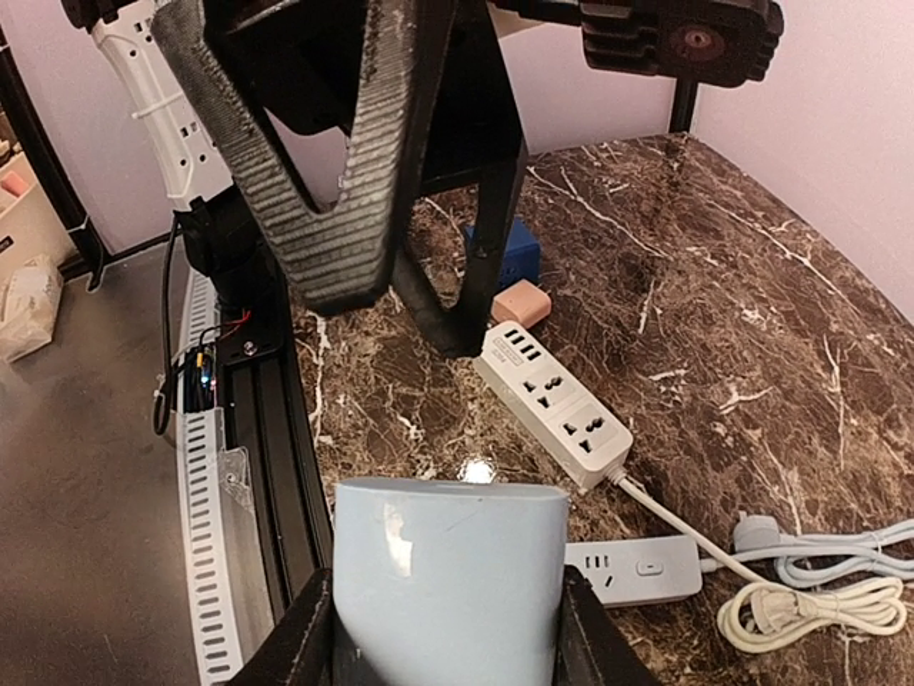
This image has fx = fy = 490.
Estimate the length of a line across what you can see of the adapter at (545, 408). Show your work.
Physical size ≈ 5.5 cm
Opposite edges: (527, 427), (575, 378)
Size in the image = √((575 - 527)² + (427 - 378)²) = 69 px
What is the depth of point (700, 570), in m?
0.276
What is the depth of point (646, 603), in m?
0.275
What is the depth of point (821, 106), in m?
0.486
